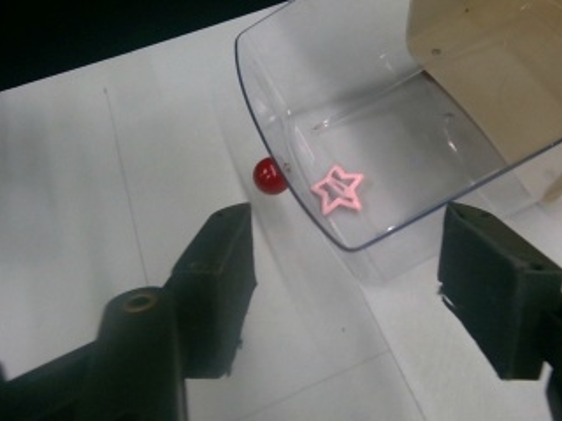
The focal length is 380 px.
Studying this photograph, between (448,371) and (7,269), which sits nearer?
(448,371)

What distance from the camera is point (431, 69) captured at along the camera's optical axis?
0.206m

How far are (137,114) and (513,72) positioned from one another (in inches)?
8.72

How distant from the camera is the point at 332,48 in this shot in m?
0.252

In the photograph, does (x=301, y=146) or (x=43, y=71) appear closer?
(x=301, y=146)

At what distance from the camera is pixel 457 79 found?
0.199 metres

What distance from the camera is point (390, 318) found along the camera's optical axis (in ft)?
0.539

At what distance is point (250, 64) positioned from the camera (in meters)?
0.256

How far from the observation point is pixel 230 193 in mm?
209

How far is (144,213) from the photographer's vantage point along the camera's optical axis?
211mm

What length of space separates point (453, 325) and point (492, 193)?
0.067 meters

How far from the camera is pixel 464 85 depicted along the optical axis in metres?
0.197

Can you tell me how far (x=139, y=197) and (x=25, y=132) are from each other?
3.93 inches

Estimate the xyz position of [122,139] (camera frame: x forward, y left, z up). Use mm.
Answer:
(239, 95, 43)

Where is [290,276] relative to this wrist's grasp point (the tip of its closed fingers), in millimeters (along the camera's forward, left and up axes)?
(70, 14, -25)

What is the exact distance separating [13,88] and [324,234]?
0.788 ft

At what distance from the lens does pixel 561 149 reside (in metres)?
0.115

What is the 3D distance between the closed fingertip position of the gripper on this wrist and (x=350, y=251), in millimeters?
69

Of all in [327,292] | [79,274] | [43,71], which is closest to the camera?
[327,292]

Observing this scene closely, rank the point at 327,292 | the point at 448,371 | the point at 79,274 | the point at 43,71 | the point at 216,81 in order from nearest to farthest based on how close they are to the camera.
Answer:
the point at 448,371 → the point at 327,292 → the point at 79,274 → the point at 216,81 → the point at 43,71

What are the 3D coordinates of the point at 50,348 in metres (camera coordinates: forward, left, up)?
(0.184, 0.105, -0.063)

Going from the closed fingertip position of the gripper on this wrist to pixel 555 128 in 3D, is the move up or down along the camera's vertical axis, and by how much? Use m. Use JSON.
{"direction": "up", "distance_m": 0.047}

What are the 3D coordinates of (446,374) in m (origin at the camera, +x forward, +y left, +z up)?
(0.150, -0.068, -0.067)

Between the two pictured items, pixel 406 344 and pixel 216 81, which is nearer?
pixel 406 344

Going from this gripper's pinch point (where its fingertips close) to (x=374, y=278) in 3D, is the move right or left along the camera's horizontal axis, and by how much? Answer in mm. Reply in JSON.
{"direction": "right", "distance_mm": 25}

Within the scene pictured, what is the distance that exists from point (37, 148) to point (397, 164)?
21.6 centimetres

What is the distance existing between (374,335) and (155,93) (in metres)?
0.200
